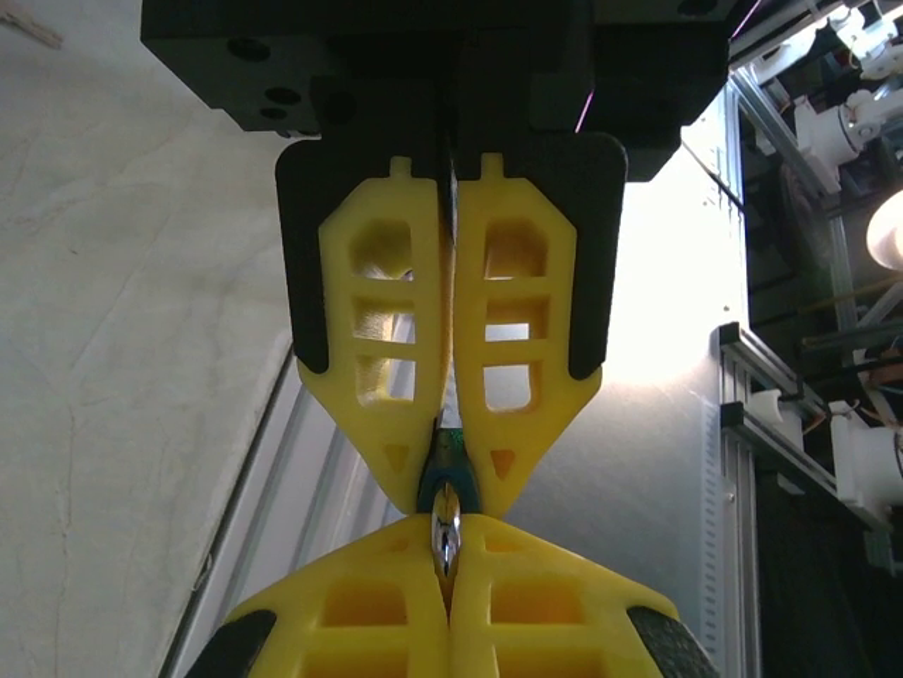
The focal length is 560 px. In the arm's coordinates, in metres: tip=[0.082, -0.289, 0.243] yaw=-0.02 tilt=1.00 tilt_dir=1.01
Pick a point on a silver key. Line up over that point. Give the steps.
Silver key: at (447, 534)
Going straight down, the gripper lands at: (145, 546)
Gap right in the image ≈ -0.008 m (measured parallel to the ground, though from here the point appears right of the landing spot)
Gap up in the image ≈ 0.002 m
Image right, in the arm's axes = (cos(yaw), sin(yaw)) = (cos(-0.02), sin(-0.02)) = (1.000, -0.020)
Image up, in the arm's axes = (-sin(yaw), cos(yaw)) = (0.020, 1.000)
Move = gap right × image right + gap up × image up = -0.008 × (1.000, -0.020) + 0.002 × (0.020, 1.000) = (-0.008, 0.002) m
Goal = tip + move = (0.082, -0.289) + (-0.008, 0.002) = (0.074, -0.287) m
Distance to move = √((-0.008)² + 0.002²) = 0.008 m
Lined up already (within 0.02 m)? 0.008 < 0.02, so yes
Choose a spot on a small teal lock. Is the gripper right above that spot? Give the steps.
Small teal lock: at (449, 464)
Going straight down, the gripper lands at: (145, 546)
Gap right in the image ≈ -0.001 m
Gap up in the image ≈ 0.014 m
Image right, in the arm's axes = (cos(yaw), sin(yaw)) = (cos(-0.02), sin(-0.02)) = (1.000, -0.020)
Image up, in the arm's axes = (-sin(yaw), cos(yaw)) = (0.020, 1.000)
Move = gap right × image right + gap up × image up = -0.001 × (1.000, -0.020) + 0.014 × (0.020, 1.000) = (-0.001, 0.014) m
Goal = tip + move = (0.082, -0.289) + (-0.001, 0.014) = (0.081, -0.275) m
Distance to move = √((-0.001)² + 0.014²) = 0.014 m
Lined up (within 0.02 m)? 0.014 < 0.02, so yes
